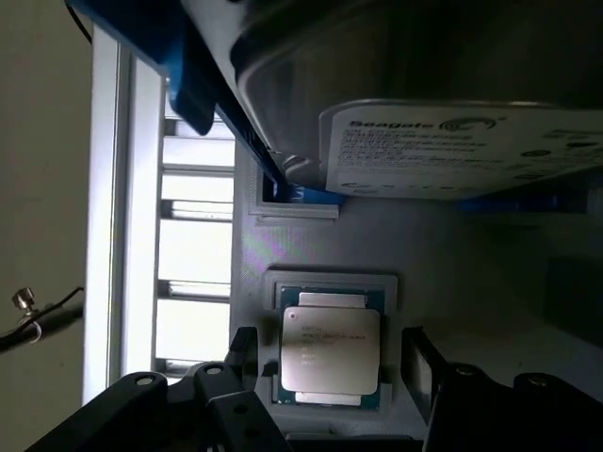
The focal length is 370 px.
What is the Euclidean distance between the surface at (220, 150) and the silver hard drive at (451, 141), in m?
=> About 0.130 metres, straight-line.
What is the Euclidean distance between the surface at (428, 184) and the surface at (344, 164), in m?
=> About 0.040 metres, straight-line.
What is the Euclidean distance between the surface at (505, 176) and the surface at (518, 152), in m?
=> About 0.029 metres, straight-line.
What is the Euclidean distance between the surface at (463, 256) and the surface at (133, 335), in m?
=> About 0.161 metres, straight-line.
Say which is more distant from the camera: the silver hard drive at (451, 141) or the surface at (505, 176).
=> It's the surface at (505, 176).
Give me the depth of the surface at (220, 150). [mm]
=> Its depth is about 177 millimetres.
